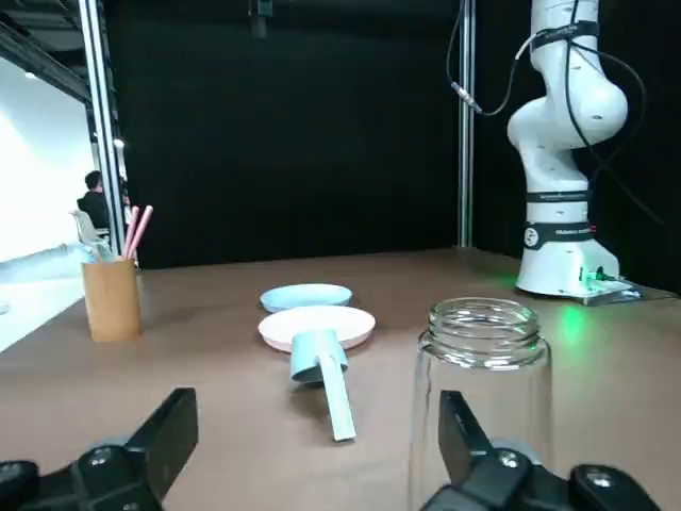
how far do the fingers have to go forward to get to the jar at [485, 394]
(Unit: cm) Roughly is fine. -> 4
